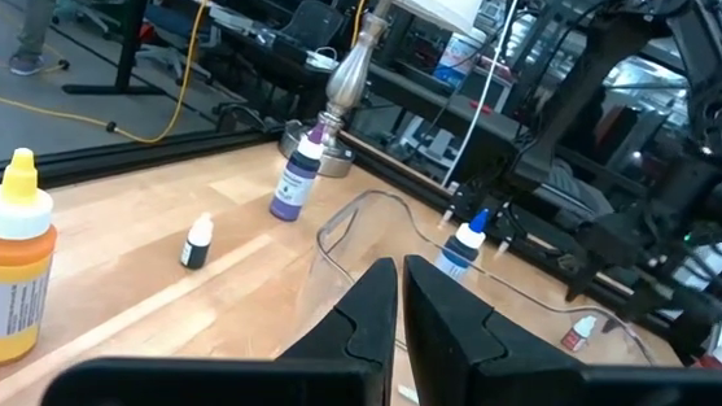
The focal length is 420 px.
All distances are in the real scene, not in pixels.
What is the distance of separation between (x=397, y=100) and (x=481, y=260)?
0.600m

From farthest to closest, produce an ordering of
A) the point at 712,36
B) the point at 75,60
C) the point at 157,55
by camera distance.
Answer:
the point at 157,55
the point at 75,60
the point at 712,36

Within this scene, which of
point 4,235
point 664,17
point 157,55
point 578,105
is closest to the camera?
point 4,235

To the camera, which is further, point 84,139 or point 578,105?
point 84,139

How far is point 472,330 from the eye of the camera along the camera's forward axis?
6.6 cm

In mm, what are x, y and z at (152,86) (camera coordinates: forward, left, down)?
(3309, 1683, -940)

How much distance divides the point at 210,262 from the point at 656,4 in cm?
62.5

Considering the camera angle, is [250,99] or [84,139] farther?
[250,99]

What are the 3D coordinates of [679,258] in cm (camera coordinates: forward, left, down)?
(44.3, -33.2, 5.8)

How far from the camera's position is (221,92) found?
338.1cm

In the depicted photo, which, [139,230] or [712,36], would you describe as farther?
[712,36]

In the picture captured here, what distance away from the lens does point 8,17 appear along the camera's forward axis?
3275 millimetres

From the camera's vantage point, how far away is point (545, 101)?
2.252ft

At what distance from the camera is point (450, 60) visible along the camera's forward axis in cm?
137.7

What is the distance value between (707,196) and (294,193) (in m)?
0.424

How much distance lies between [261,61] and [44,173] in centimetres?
222.7

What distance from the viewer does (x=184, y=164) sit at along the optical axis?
1.660 feet

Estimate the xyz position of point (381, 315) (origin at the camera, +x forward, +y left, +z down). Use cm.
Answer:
(7.1, -0.3, 1.9)

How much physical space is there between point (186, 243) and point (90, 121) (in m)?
2.603

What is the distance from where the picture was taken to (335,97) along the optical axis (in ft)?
2.180

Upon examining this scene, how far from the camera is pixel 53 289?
27.4cm

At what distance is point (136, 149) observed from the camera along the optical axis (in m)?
0.454

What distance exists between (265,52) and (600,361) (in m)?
2.216
